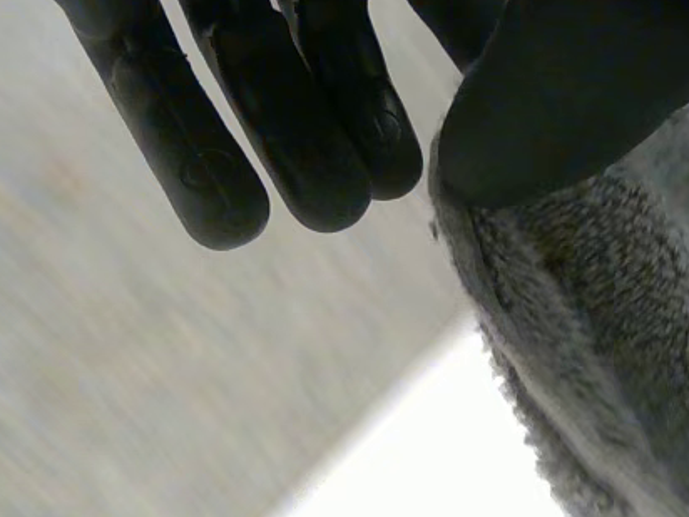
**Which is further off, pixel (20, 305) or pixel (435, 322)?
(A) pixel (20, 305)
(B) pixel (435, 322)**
(B) pixel (435, 322)

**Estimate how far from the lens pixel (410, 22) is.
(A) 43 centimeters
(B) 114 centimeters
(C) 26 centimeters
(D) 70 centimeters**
(D) 70 centimeters

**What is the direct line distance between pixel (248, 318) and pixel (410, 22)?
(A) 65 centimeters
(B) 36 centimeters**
(B) 36 centimeters

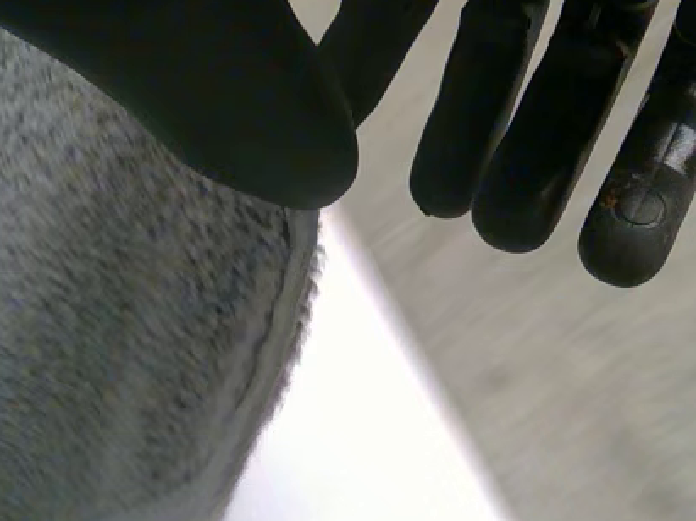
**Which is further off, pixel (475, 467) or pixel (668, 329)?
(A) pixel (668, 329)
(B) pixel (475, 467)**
(B) pixel (475, 467)

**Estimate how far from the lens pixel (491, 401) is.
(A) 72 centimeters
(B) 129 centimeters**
(A) 72 centimeters

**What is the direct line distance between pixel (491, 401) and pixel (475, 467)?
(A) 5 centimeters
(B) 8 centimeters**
(B) 8 centimeters

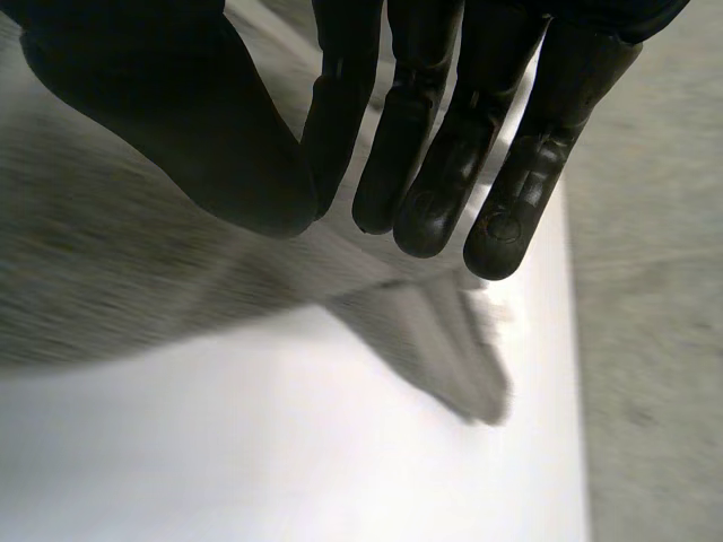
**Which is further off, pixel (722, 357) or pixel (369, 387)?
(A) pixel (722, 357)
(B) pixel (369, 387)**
(A) pixel (722, 357)

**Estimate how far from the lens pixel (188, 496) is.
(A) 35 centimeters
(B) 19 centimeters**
(B) 19 centimeters

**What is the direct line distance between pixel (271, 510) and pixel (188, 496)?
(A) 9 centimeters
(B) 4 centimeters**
(B) 4 centimeters

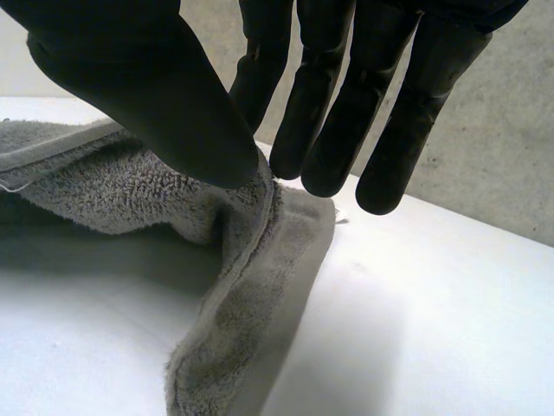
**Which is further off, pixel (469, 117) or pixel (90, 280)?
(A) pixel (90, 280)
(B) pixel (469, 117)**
(B) pixel (469, 117)

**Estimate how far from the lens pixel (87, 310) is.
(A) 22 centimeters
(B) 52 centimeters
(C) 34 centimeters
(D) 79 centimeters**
(A) 22 centimeters

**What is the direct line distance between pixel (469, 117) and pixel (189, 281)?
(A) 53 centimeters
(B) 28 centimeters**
(A) 53 centimeters

